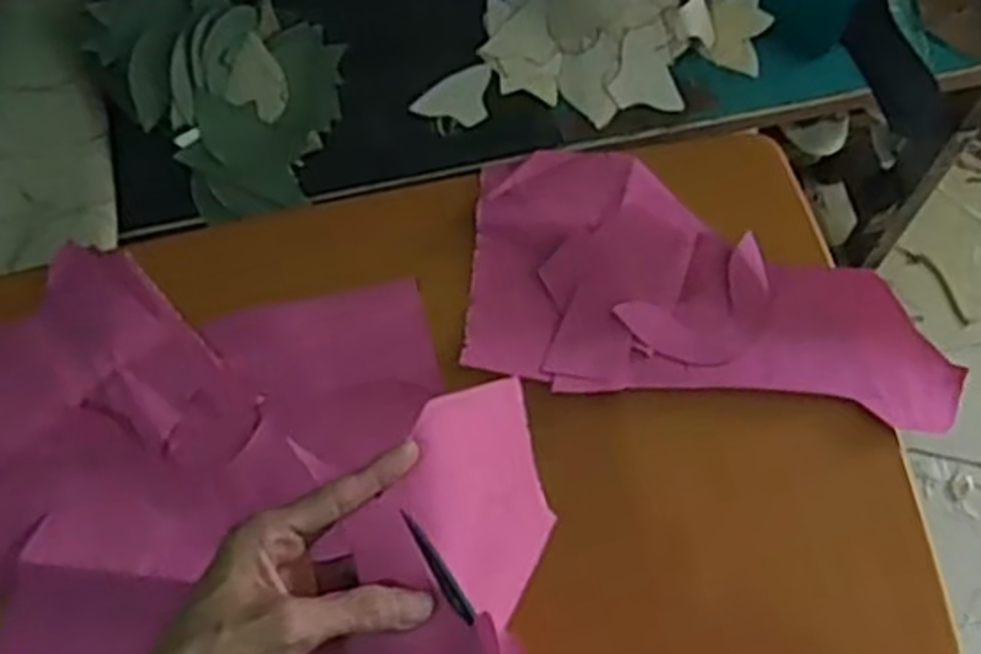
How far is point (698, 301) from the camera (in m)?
0.81
